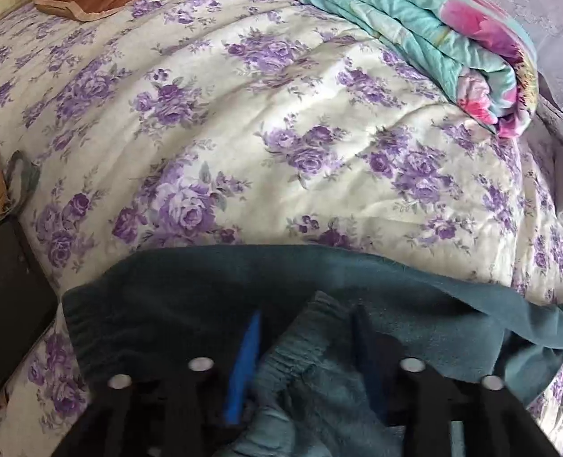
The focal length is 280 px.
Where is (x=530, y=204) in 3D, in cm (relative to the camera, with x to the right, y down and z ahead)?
(27.5, -3.3, 21.3)

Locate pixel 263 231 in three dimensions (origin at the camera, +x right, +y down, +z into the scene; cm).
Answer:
(-0.9, 0.1, 13.9)

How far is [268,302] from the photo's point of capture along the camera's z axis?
117 mm

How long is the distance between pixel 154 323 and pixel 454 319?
0.476 ft

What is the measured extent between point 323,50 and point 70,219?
0.23 m

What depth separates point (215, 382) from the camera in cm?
7.0

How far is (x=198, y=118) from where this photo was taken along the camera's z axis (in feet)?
0.51

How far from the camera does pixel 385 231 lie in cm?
15.2

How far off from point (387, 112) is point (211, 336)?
0.20 meters

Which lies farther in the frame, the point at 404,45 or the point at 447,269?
the point at 404,45

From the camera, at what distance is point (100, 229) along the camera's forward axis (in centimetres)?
12.2

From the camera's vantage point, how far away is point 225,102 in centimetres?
16.3

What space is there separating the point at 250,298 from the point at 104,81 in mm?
200

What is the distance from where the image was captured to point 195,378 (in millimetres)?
67

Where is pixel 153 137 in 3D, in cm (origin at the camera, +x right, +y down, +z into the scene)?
(-7.7, -5.5, 14.7)

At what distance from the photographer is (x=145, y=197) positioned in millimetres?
123

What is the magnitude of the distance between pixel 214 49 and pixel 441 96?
0.756 feet

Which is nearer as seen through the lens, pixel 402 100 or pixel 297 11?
pixel 402 100

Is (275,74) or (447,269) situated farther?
(275,74)

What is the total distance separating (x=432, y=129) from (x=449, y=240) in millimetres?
110

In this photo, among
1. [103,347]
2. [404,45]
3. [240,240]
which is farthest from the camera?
[404,45]

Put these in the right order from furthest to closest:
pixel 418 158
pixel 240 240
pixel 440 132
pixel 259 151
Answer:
pixel 440 132
pixel 418 158
pixel 259 151
pixel 240 240

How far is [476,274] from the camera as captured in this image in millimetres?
145
